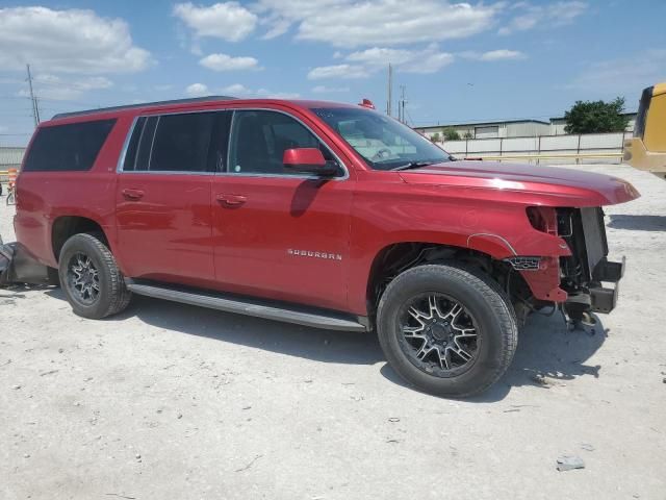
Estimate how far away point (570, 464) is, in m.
2.979
